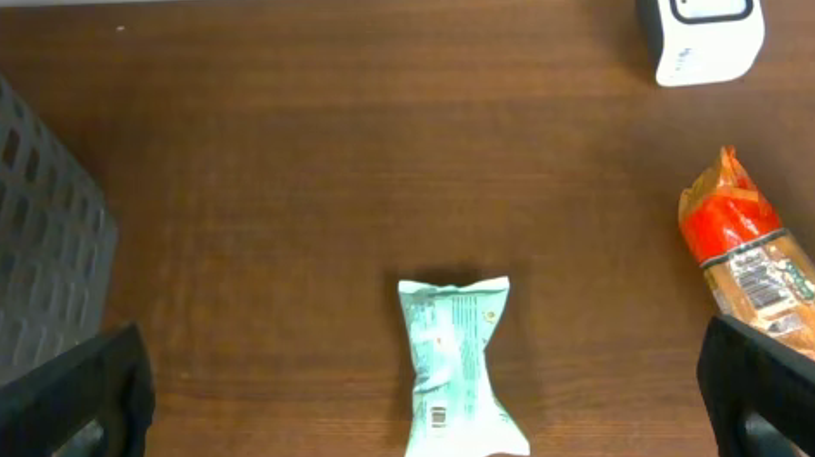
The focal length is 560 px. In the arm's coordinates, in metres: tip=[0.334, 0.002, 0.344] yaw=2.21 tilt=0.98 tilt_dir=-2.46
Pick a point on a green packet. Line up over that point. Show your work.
Green packet: pixel (463, 426)
Going straight down, the gripper lands at: (454, 447)
Offset right in the picture ≈ 0.007 m
Offset up in the picture ≈ 0.011 m
Picture right, in the arm's axes = (cos(yaw), sin(yaw)) = (cos(2.21), sin(2.21)) = (-0.597, 0.803)
Picture up, in the arm's axes = (-sin(yaw), cos(yaw)) = (-0.803, -0.597)
Move = offset right × picture right + offset up × picture up = 0.007 × (-0.597, 0.803) + 0.011 × (-0.803, -0.597) = (-0.013, -0.001) m
Goal = tip + move = (0.334, 0.002) + (-0.013, -0.001) = (0.321, 0.001) m
Length of the move = √((-0.013)² + (-0.001)²) = 0.013 m
Lined up to begin with (within 0.02 m)? 0.013 < 0.02, so yes
